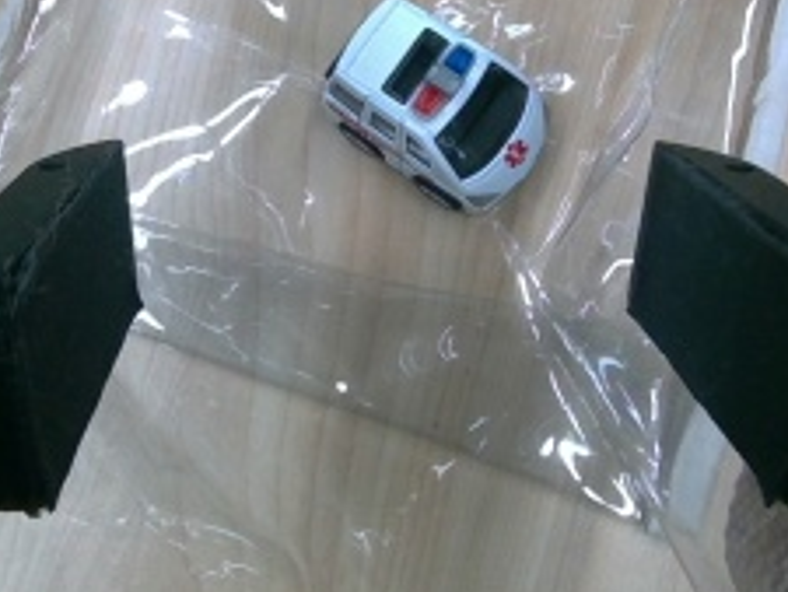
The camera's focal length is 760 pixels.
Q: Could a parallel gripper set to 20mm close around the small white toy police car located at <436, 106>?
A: no
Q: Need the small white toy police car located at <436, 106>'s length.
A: 62mm
